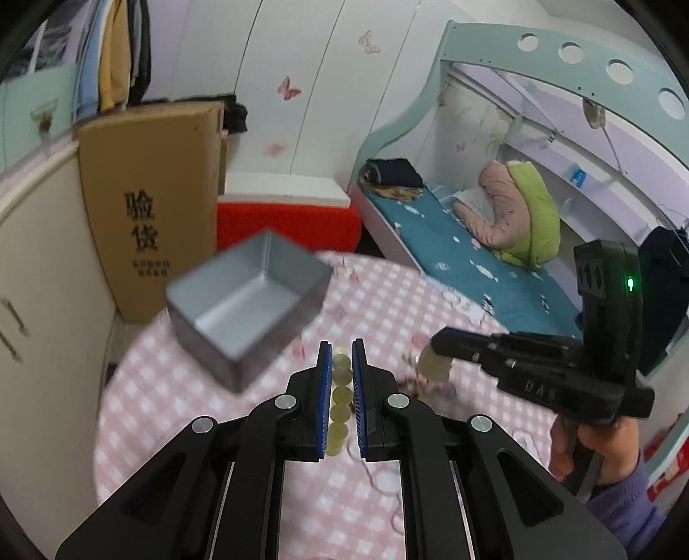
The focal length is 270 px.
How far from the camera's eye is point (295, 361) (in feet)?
0.84

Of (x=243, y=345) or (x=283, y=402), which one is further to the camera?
(x=243, y=345)

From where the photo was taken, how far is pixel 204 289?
242 mm

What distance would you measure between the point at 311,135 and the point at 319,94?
0.813 ft

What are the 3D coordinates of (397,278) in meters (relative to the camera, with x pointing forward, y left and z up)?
(0.400, -0.087, 0.013)

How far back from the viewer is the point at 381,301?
0.35m

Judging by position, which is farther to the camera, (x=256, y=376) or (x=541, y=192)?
(x=541, y=192)

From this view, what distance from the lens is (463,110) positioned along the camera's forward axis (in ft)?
4.49

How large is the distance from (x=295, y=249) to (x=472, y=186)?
81.86 inches

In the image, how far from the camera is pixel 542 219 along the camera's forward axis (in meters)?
1.15

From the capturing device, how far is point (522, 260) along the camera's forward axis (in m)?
1.30

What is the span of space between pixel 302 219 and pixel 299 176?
34.7cm

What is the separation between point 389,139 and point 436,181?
0.54 m

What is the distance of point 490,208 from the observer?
1.35m

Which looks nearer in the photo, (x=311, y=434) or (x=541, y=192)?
(x=311, y=434)

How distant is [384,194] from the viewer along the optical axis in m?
1.38

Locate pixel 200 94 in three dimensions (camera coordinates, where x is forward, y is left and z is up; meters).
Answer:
(0.923, 0.688, 0.946)

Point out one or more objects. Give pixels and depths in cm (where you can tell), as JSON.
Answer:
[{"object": "cardboard carton", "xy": [147, 207], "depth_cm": 62.3}, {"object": "red stool", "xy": [289, 224], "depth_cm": 125.3}, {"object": "pale yellow bead bracelet", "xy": [339, 394]}, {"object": "bed", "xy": [474, 259], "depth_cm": 118.8}, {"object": "pale bangle", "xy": [435, 366]}, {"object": "open grey box", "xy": [248, 302], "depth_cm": 29.1}]
